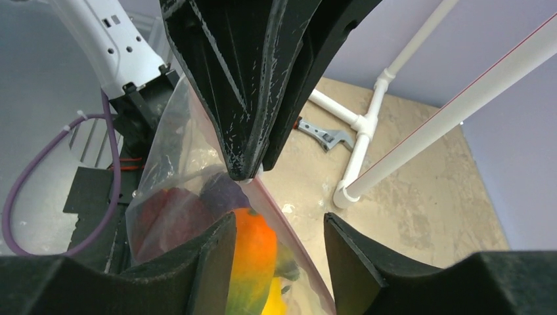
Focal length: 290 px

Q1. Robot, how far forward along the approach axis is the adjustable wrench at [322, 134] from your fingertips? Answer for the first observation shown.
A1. 347 millimeters.

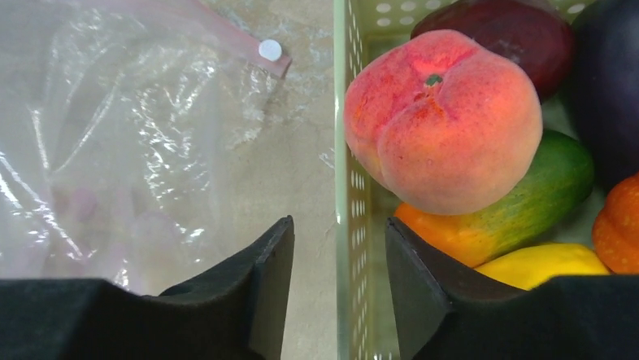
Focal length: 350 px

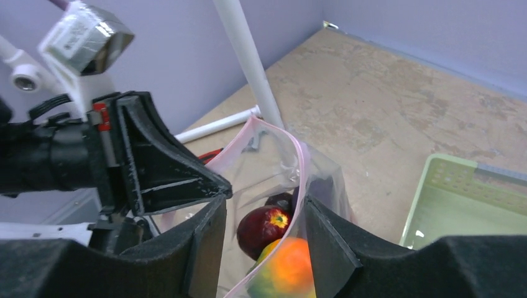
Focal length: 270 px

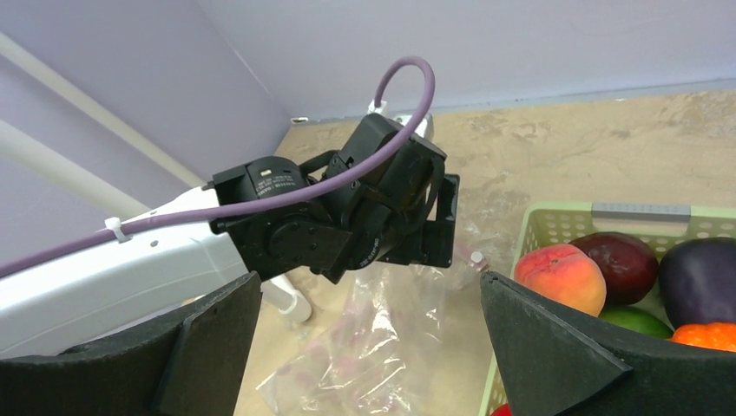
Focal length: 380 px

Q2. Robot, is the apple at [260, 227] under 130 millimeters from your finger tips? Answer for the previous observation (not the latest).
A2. No.

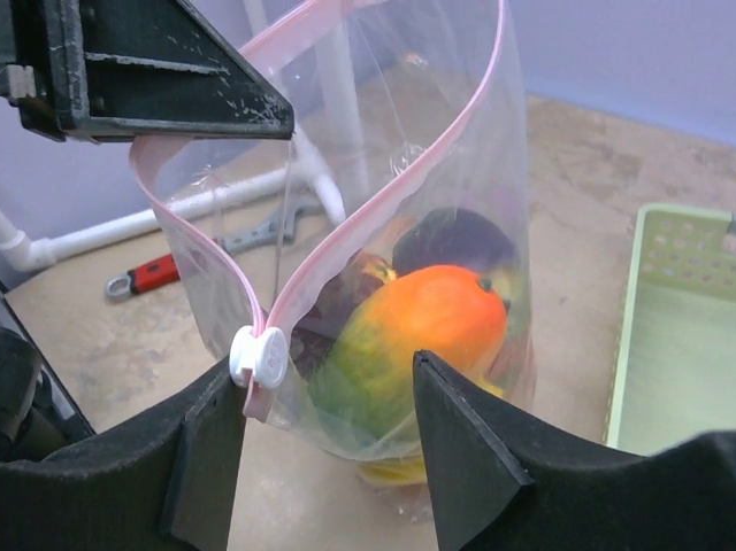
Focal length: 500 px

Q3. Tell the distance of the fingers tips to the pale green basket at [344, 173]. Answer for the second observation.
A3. 27 millimeters.

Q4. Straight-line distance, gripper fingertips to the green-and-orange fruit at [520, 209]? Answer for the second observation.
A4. 91 millimeters.

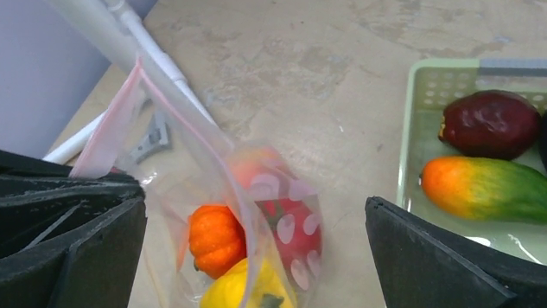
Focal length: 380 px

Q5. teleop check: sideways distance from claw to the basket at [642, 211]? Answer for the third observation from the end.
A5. Right 261 millimeters.

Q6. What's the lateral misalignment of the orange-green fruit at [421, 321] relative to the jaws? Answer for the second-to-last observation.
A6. Right 37 millimeters.

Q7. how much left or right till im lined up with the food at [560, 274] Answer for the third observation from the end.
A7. Right 162 millimeters.

